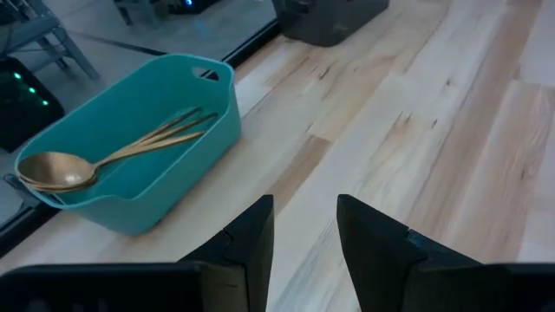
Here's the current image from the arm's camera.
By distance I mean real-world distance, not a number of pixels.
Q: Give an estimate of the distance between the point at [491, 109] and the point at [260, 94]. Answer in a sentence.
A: They're about 27.5cm apart.
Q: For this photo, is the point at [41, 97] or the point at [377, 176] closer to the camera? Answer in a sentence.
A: That would be the point at [377, 176].
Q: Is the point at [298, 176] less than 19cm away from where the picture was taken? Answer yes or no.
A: no
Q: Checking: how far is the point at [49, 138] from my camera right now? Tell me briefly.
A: Depth: 28.5cm.
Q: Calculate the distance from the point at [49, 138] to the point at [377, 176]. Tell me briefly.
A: Approximately 33.3cm.
